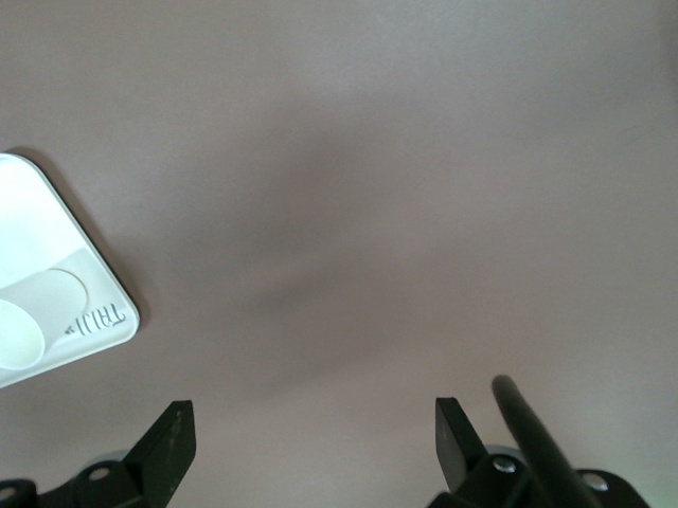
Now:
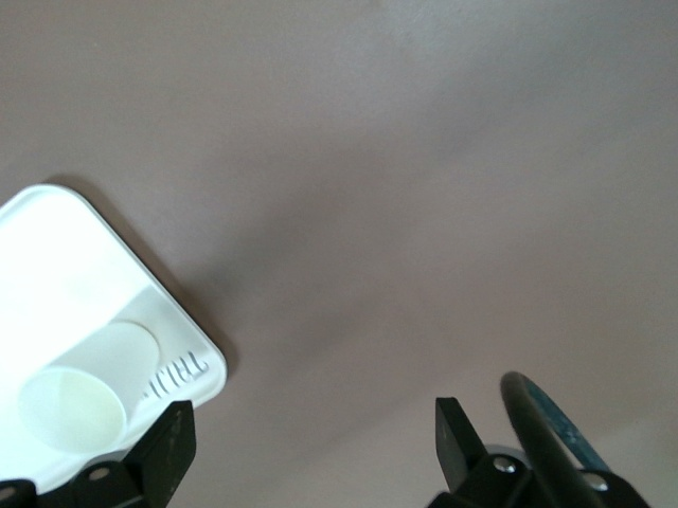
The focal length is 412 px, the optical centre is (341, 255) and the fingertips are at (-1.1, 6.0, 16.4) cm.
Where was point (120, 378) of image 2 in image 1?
[47, 315]
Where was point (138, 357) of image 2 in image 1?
[67, 300]
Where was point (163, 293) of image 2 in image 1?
[95, 255]
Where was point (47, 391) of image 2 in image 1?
out of view
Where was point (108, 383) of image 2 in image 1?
[35, 317]
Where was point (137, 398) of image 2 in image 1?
[61, 332]
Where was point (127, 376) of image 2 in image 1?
[54, 314]
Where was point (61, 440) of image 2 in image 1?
out of view
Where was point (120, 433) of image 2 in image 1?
[38, 356]
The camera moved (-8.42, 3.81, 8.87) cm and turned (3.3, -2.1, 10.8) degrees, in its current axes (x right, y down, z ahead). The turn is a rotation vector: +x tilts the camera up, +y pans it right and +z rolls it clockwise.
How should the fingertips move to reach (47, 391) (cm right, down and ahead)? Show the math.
Match in image 1: out of view, so can't triangulate
Depth by eye ≈ 29.1 cm
Right of the camera ≈ -21.1 cm
Down from the camera ≈ 9.7 cm
Offset = (right, down, depth) - fingertips = (-21.1, 9.7, 29.1) - (-1.1, 6.0, 16.4) = (-20.0, 3.7, 12.7) cm
Is that point where the fingertips would close? no
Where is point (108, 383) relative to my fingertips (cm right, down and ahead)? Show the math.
Match in image 1: (35, 317)
Lens distortion: small, but the shift is too small to rely on once the turn is undone
Depth by eye ≈ 27.4 cm
Right of the camera ≈ -15.7 cm
Down from the camera ≈ 8.6 cm
Offset = (right, down, depth) - fingertips = (-15.7, 8.6, 27.4) - (-1.1, 6.0, 16.4) = (-14.6, 2.6, 11.0) cm
Is that point where the fingertips would close? no
